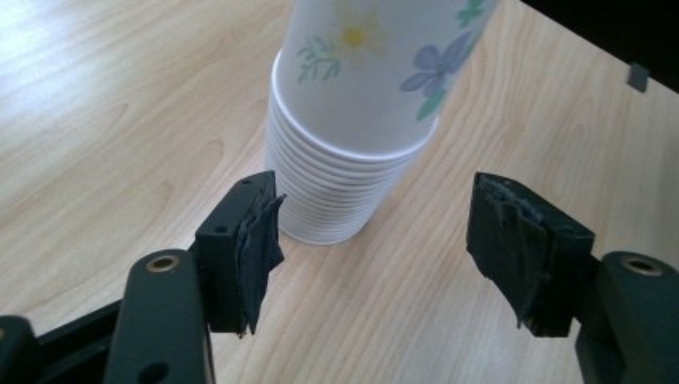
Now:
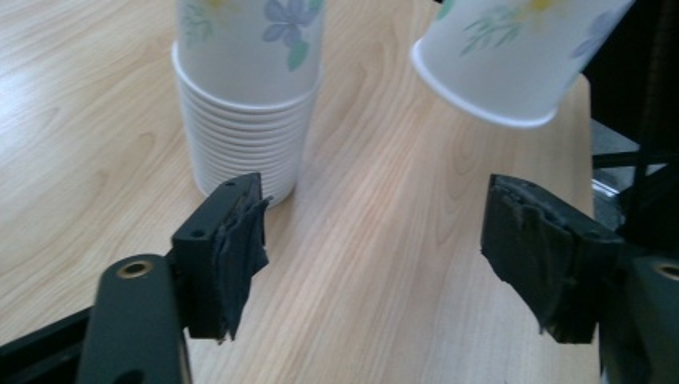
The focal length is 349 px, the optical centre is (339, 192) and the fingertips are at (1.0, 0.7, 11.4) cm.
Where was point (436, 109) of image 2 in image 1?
[525, 138]
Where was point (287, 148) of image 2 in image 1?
[377, 191]
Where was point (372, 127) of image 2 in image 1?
[454, 153]
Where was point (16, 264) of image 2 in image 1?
[79, 281]
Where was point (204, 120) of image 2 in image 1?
[294, 156]
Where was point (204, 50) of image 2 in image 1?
[320, 90]
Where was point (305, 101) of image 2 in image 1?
[416, 149]
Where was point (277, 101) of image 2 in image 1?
[387, 152]
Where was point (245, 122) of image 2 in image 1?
[344, 168]
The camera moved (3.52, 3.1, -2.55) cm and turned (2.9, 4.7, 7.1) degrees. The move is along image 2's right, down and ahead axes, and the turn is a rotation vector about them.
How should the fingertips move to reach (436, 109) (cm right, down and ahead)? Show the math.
Match in image 1: (525, 138)
Lens distortion: small
Without the rotation = (525, 138) rotated by (-2.9, -4.7, -7.1) degrees = (482, 138)
Shift in x = 482 − 436 = 46 px
Pixels from centre = 482 − 339 = 143 px
Depth = (focal length × move right − pixels from centre × move ahead) / shift = (349 × 3.52 − 143 × (-2.55)) / 46 = (1228.48 − (-364.65)) / 46 = 1593.13 / 46 = 34.6 cm
Right of the camera = (x − centre x) × depth / focal length = (436 − 339) × 34.6 / 349 = 9.6 cm
Down from the camera = (y − centre y) × depth / focal length = (109 − 192) × 34.6 / 349 = -8.2 cm
From the fingertips = (right, down, depth) − fingertips = (9.6, -8.2, 34.6) − (1.0, 0.7, 11.4) = (8.6, -8.9, 23.2) cm
Between the fingers? no
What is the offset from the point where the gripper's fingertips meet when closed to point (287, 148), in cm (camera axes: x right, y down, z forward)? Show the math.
Match in image 1: (377, 191)
Lens distortion: small
Without the rotation = (377, 191) rotated by (-2.9, -4.7, -7.1) degrees = (349, 206)
Shift in x = 349 − 287 = 62 px
Pixels from centre = 349 − 339 = 10 px
Depth = (focal length × move right − pixels from centre × move ahead) / shift = (349 × 3.52 − 10 × (-2.55)) / 62 = (1228.48 − (-25.5)) / 62 = 1253.98 / 62 = 20.2 cm
Right of the camera = (x − centre x) × depth / focal length = (287 − 339) × 20.2 / 349 = -3.0 cm
Down from the camera = (y − centre y) × depth / focal length = (148 − 192) × 20.2 / 349 = -2.5 cm
From the fingertips = (right, down, depth) − fingertips = (-3.0, -2.5, 20.2) − (1.0, 0.7, 11.4) = (-4.0, -3.2, 8.8) cm
Between the fingers? no
